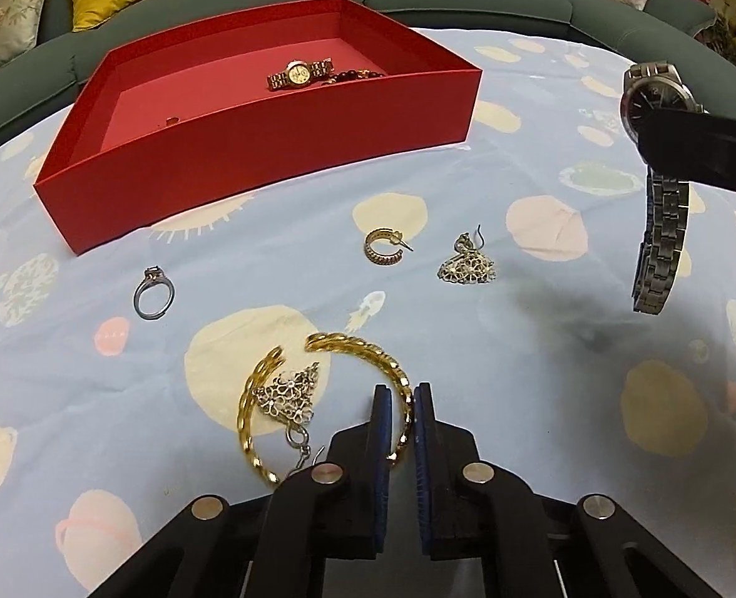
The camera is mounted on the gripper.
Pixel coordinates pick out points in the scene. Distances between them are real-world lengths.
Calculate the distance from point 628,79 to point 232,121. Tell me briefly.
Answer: About 0.154m.
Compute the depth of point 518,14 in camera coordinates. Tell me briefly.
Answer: Depth: 0.812m.
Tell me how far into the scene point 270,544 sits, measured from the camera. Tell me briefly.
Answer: About 0.060m.
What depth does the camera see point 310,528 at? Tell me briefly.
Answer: 0.065m from the camera.
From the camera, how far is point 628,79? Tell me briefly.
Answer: Around 0.076m.
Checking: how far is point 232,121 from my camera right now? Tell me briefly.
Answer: Somewhere near 0.154m.
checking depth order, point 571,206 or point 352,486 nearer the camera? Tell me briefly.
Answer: point 352,486
